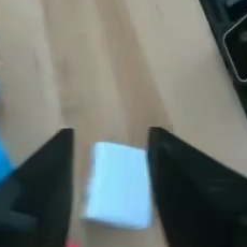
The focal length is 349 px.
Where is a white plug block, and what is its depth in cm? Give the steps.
Position in the image: (118, 187)
Edges: (115, 226), (128, 146)
Apparent size = √((128 - 115)² + (226 - 146)²) = 81 px
Physical size ≈ 4.7 cm
Distance from the camera = focal length × physical size / apparent size = 349 × 4.7 / 81 = 20.3 cm
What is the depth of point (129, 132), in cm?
24.8
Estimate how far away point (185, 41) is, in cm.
29.1
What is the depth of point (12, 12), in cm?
27.3
